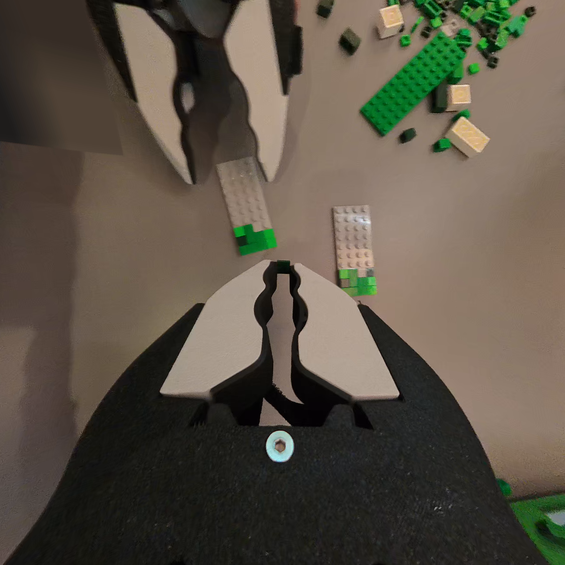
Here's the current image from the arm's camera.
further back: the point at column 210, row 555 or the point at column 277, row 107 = point at column 277, row 107
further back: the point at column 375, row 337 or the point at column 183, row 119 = point at column 183, row 119
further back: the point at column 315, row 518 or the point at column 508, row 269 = point at column 508, row 269
